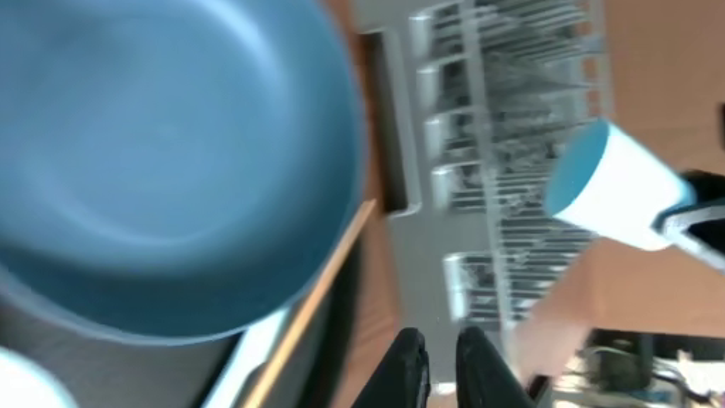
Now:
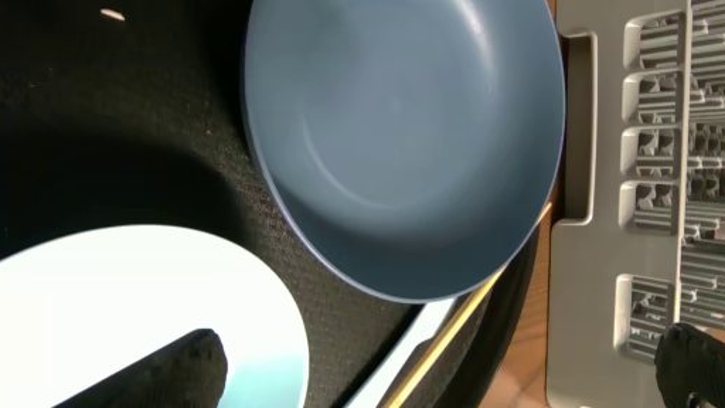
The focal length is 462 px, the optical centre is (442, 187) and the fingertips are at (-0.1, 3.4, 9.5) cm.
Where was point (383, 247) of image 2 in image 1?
[169, 287]
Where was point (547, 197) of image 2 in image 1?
[356, 198]
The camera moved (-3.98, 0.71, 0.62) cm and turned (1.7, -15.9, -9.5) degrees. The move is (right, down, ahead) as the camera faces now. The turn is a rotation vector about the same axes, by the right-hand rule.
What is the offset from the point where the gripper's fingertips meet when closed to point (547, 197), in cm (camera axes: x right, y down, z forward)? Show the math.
In image 1: (356, 198)
Lens distortion: small
Corrected for the turn = (356, 198) rotated by (-1.7, 15.9, 9.5) degrees = (483, 208)
Parallax in x = 483 - 547 = -64 px
Pixels from centre = 483 - 442 = 41 px
Depth = (focal length * move right - pixels from centre * move ahead) / parallax = (462 * (-3.98) - 41 * 0.62) / (-64) = (-1838.76 - 25.42) / (-64) = -1864.18 / (-64) = 29.1 cm
Right of the camera = (x - centre x) * depth / focal length = (547 - 442) * 29.1 / 462 = 6.6 cm
Down from the camera = (y - centre y) * depth / focal length = (197 - 187) * 29.1 / 462 = 0.6 cm
Offset = (right, down, depth) - fingertips = (6.6, 0.6, 29.1) - (-0.1, 3.4, 9.5) = (6.7, -2.8, 19.6) cm
Between the fingers? no
